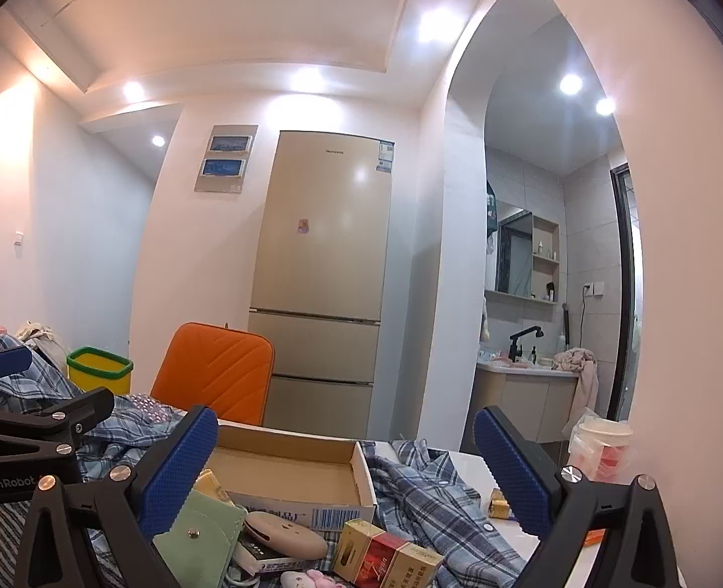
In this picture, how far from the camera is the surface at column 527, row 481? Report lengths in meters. 0.06 meters.
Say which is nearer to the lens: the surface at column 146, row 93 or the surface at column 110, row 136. The surface at column 146, row 93.
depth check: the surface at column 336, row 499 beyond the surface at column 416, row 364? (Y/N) N.
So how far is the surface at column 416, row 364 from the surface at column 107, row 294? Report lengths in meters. 3.10 meters.
